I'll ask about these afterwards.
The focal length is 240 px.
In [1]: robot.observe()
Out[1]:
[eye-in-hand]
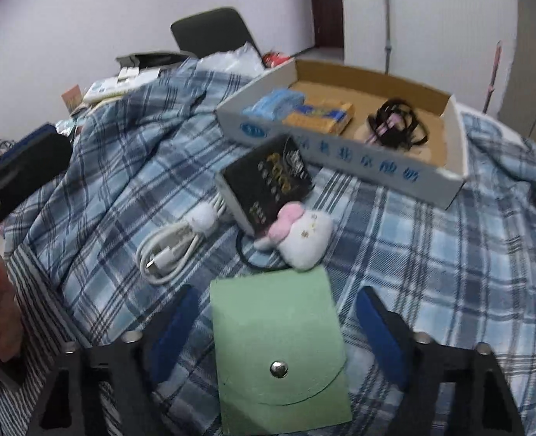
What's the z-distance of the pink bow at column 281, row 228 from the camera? I'd estimate 14 cm.
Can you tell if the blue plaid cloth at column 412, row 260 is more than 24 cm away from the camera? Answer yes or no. no
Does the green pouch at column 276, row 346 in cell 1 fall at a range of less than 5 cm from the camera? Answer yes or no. no
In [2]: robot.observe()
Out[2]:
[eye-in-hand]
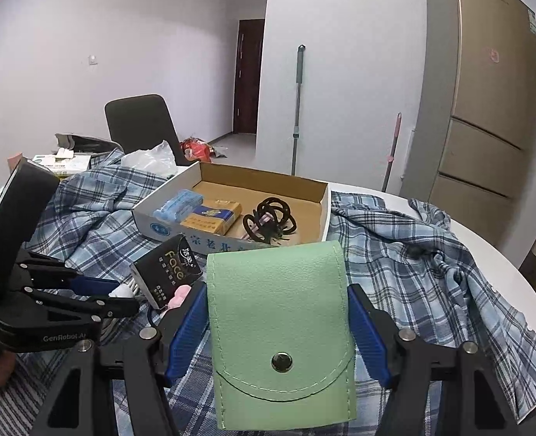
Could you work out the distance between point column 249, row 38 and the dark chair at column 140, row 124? approx 352 cm
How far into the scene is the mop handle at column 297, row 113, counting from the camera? 128 cm or so.
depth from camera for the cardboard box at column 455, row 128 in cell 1 About 18 cm.
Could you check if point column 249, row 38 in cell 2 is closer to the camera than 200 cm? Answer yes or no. no
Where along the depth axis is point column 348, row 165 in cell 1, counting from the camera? 19 cm or so.
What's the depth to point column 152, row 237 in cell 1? That's 17 cm.
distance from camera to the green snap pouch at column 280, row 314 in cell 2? Depth: 10 cm.
